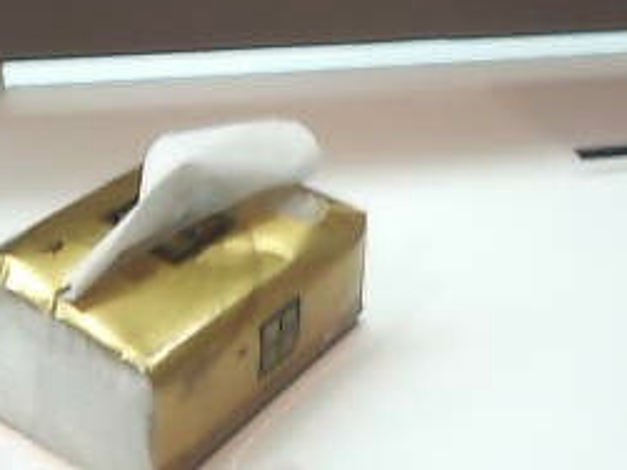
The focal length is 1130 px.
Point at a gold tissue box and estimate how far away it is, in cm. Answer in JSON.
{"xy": [136, 376], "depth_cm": 36.6}
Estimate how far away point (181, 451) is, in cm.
38.9
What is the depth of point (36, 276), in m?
0.392
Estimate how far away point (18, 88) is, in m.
0.657
